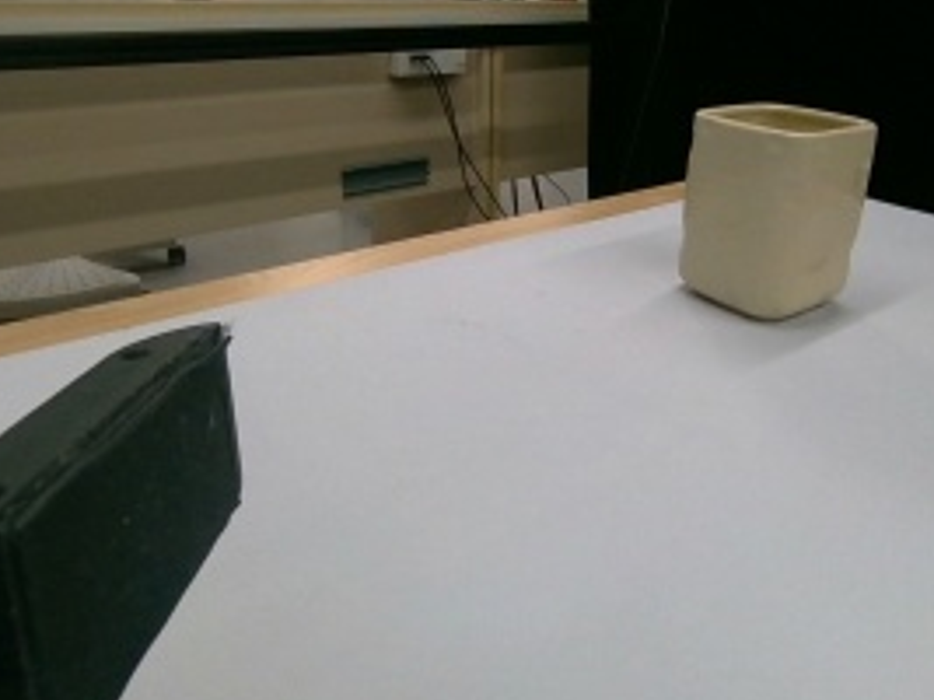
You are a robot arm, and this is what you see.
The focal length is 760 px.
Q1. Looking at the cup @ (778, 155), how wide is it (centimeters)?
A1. 9.8 centimeters wide.

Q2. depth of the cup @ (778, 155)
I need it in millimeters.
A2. Looks like 391 millimeters.

